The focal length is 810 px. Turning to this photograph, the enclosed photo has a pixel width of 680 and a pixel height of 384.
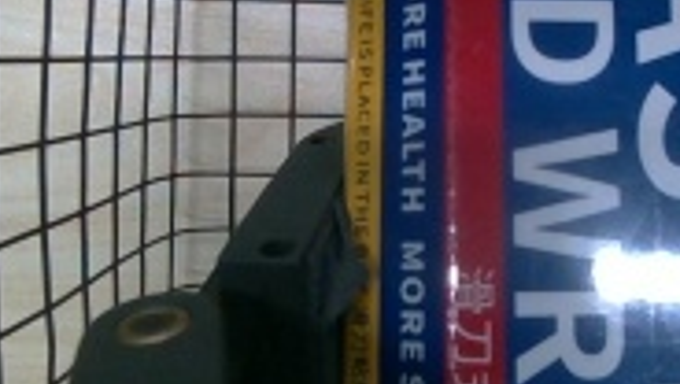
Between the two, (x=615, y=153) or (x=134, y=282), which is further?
(x=134, y=282)

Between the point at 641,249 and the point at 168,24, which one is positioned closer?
the point at 641,249

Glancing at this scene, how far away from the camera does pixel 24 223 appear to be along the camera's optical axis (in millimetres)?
201

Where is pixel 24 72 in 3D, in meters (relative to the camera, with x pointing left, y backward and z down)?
(0.069, -0.195, -0.027)

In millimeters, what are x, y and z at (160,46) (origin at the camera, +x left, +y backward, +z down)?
(39, -189, -33)

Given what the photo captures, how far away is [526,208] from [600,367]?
14 mm

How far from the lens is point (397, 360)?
0.068m

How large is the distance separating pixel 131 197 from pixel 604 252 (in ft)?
0.487

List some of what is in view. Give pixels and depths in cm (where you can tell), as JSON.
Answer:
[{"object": "wire basket", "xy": [68, 53]}, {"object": "blue box", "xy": [663, 123], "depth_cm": 6.4}]

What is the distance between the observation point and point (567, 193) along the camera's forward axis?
2.56 inches

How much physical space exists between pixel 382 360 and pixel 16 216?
152mm

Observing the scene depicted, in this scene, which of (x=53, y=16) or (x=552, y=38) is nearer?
(x=552, y=38)

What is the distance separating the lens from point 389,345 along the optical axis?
68 millimetres

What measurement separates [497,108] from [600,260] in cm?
1.5

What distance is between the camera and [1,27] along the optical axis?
0.193 metres

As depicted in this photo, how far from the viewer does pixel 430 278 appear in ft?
0.220

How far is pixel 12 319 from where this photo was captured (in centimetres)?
20.5

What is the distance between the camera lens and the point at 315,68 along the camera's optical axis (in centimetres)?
18.7
